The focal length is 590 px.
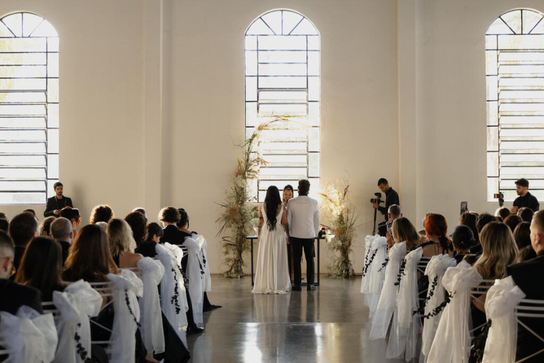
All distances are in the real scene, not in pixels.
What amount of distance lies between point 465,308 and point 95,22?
923 cm

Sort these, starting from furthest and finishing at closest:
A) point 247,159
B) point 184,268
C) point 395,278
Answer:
point 247,159 → point 184,268 → point 395,278

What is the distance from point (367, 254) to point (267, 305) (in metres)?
1.47

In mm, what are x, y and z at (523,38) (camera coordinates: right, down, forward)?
(4627, -2634, 10930)

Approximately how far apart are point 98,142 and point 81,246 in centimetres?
764

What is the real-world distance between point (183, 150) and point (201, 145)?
343mm

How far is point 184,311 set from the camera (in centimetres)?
536

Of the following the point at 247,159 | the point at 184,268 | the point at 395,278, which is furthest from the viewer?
the point at 247,159

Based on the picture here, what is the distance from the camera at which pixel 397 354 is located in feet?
16.5

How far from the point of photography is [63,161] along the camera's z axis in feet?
35.5

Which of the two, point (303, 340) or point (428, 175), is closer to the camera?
point (303, 340)

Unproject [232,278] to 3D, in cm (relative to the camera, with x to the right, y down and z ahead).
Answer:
(-69, 170, 1038)

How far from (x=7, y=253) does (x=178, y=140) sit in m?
8.16

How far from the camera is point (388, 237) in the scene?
21.0ft

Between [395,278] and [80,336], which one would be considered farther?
[395,278]

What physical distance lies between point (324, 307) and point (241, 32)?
225 inches

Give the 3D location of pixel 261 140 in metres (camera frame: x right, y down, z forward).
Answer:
(-0.19, -0.75, 10.91)

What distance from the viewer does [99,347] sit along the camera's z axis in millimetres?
3514

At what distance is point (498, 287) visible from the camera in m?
3.08

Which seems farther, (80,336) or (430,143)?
(430,143)

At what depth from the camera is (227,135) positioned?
35.7 ft

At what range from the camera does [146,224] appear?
5.04 m

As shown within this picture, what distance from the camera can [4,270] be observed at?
9.20ft
